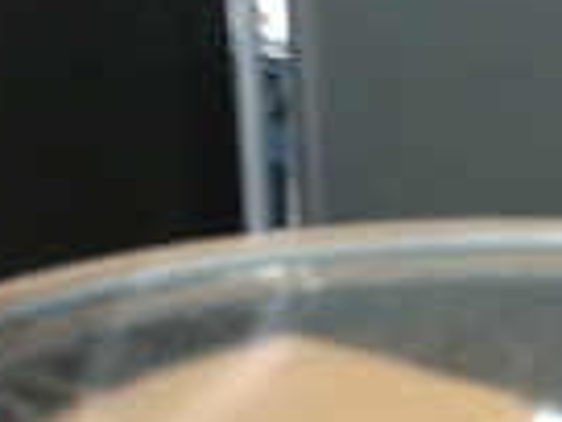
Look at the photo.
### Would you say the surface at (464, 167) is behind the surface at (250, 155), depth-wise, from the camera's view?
No.

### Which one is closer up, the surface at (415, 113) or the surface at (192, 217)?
The surface at (415, 113).

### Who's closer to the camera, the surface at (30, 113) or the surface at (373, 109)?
The surface at (373, 109).

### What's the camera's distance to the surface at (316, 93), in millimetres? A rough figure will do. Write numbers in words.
Seven hundred ten millimetres.

